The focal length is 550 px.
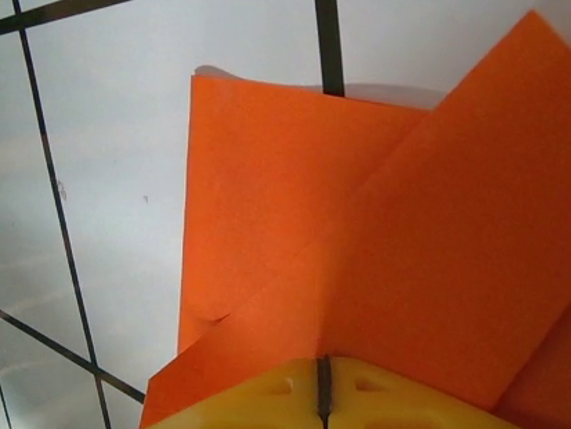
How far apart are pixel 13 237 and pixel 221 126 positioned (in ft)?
0.400

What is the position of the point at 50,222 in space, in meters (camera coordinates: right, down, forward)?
(-0.067, 0.002, 0.160)

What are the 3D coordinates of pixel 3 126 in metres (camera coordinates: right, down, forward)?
(-0.084, -0.026, 0.165)

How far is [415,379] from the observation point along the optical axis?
79 millimetres

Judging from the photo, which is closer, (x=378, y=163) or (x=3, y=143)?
(x=378, y=163)

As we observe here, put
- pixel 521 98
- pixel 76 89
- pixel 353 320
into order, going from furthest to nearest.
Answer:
pixel 76 89 > pixel 353 320 > pixel 521 98

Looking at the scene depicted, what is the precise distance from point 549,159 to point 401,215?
21 mm

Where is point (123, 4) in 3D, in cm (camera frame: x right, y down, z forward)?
(-3.2, -4.1, 10.7)

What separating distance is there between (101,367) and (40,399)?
0.217 ft

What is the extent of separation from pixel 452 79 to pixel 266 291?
1.92 inches

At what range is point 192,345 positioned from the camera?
0.115 m

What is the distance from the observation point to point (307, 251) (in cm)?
8.7

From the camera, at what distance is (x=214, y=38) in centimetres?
9.2

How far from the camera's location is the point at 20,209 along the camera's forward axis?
174mm

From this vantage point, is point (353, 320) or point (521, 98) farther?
point (353, 320)

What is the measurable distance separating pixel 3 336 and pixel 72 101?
13.2 centimetres

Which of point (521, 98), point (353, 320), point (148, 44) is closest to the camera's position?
point (521, 98)

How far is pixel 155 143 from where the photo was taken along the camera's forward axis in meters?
0.113

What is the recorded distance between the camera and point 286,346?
9.5 cm

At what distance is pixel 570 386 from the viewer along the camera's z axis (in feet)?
0.215

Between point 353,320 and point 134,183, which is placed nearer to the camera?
point 353,320

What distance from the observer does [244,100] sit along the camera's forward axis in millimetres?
90

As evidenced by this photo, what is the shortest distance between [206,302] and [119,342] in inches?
1.98
